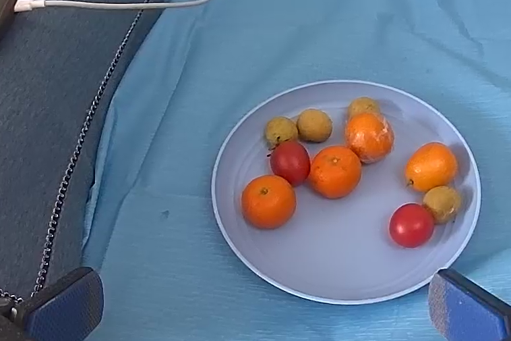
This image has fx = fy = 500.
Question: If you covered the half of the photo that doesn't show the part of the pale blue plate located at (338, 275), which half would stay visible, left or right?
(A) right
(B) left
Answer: (A) right

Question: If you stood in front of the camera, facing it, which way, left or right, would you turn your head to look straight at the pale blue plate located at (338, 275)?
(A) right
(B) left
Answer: (B) left

